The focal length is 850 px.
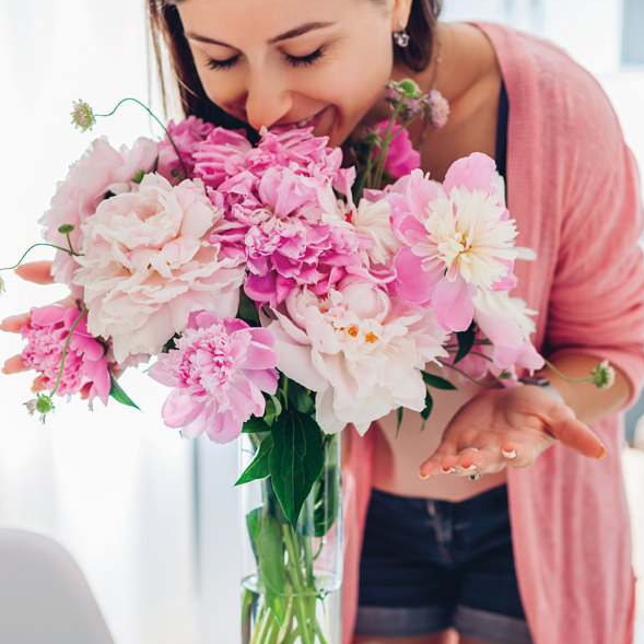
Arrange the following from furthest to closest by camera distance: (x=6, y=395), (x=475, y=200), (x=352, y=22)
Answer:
1. (x=6, y=395)
2. (x=352, y=22)
3. (x=475, y=200)

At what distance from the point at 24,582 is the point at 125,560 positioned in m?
1.23

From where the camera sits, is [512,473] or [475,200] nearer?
[475,200]

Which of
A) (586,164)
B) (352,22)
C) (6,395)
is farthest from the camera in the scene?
(6,395)

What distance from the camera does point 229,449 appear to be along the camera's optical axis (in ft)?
7.36

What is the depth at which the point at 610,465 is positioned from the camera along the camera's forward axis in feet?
3.46

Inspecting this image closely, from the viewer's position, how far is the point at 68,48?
1940 millimetres

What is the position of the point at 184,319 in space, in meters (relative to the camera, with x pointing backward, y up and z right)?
(-0.57, 0.00, -0.09)

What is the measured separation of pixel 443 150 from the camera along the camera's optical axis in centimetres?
94

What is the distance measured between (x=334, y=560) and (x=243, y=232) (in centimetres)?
28

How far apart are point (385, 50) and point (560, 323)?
38cm

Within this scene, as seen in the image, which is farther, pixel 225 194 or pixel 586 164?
pixel 586 164

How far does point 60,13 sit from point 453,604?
1554 mm

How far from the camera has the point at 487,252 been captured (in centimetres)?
59

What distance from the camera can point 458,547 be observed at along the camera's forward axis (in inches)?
40.1

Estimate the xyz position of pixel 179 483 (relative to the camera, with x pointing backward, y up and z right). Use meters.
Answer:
(-2.20, -0.42, -0.37)

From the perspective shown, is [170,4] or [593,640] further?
[593,640]

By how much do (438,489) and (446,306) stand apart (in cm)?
45

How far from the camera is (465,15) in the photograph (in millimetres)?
2735

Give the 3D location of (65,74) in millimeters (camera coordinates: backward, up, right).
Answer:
(-1909, 549, -572)

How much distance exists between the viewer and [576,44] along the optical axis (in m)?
2.51

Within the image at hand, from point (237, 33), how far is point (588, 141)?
16.1 inches

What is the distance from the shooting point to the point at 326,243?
59 centimetres
